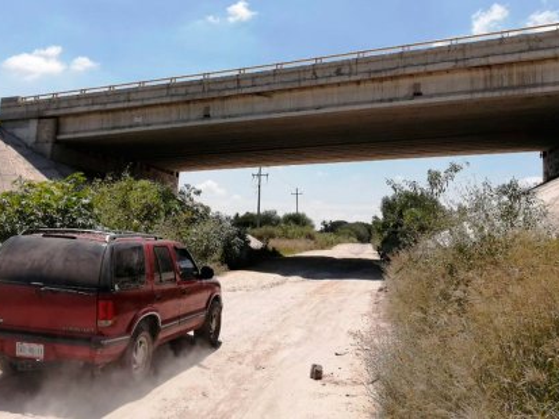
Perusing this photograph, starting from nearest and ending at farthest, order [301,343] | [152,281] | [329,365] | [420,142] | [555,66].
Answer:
[152,281] < [329,365] < [301,343] < [555,66] < [420,142]

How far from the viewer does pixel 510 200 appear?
1078 cm

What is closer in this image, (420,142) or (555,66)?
(555,66)

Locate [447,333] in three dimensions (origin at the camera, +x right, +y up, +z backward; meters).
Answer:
(1.82, -1.34, -5.49)

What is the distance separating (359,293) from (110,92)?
1910 centimetres

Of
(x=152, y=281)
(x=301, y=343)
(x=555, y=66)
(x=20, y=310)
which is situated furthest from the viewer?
(x=555, y=66)

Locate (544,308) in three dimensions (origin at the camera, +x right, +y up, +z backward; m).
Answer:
(2.15, -0.81, -4.15)

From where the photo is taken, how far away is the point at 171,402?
5.49 m

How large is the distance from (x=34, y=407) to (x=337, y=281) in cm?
1505

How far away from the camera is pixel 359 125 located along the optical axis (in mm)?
24262

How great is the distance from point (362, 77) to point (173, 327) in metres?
17.2

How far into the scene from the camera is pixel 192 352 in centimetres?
773

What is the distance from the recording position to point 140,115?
26.7 metres

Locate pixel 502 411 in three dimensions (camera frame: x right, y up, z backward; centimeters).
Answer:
(158, -144, -361)

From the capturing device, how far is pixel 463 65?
64.8 feet

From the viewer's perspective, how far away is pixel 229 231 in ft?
78.1

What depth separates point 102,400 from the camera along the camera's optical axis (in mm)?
5305

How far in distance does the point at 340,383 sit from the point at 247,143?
23998 mm

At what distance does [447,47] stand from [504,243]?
1407 cm

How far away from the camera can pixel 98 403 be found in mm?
5222

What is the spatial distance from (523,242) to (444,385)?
4.56 m

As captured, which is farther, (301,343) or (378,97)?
(378,97)

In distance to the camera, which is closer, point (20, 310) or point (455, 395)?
point (455, 395)
